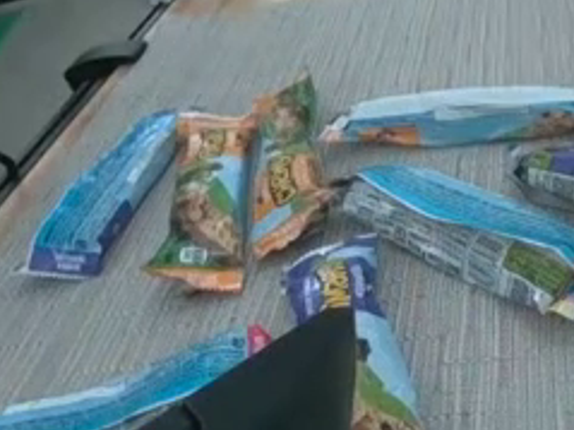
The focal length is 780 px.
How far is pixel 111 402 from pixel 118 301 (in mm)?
83

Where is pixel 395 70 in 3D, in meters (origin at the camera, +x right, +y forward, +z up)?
(0.063, 0.444, 0.083)

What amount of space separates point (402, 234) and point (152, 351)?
10.9cm

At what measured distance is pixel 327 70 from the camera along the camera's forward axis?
47.2 centimetres

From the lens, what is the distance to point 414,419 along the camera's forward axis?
9.38 inches

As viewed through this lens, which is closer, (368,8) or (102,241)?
(102,241)

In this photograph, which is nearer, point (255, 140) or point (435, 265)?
point (435, 265)

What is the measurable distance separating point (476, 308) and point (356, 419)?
0.217 ft

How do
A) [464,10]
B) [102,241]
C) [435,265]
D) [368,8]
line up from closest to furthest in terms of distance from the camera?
[435,265] < [102,241] < [464,10] < [368,8]

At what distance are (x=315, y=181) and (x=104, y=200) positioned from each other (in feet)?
0.351

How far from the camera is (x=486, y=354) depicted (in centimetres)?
25.7

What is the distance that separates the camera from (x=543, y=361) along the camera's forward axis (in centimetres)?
24.6

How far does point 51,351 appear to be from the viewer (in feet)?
1.143

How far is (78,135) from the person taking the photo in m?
0.519

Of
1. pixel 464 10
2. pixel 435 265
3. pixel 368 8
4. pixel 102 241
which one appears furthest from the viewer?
pixel 368 8

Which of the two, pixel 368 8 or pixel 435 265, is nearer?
pixel 435 265

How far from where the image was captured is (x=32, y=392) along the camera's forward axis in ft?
1.087

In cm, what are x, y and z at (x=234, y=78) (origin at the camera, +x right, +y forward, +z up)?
(-3.1, 51.2, 8.7)

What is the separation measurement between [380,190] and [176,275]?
0.091 m

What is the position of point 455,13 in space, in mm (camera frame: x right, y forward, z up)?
(106, 480, 127)

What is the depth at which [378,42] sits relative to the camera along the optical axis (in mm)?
481

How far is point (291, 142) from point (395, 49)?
0.121m

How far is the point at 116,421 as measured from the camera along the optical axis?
27.3 centimetres
